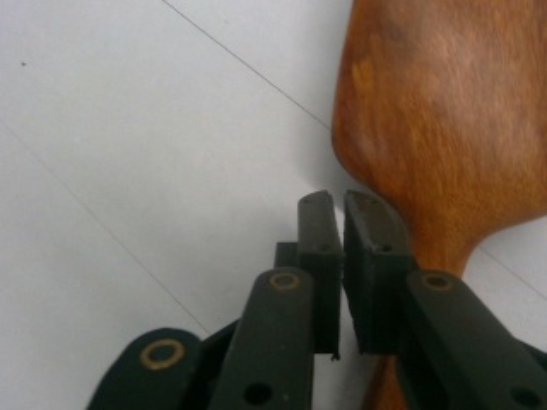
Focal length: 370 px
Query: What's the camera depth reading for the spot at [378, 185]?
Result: 113 mm
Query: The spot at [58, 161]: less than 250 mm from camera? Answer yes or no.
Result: Yes
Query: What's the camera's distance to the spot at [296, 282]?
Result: 70 mm
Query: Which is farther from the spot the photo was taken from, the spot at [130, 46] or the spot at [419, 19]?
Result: The spot at [130, 46]
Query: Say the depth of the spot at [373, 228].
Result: 82 mm
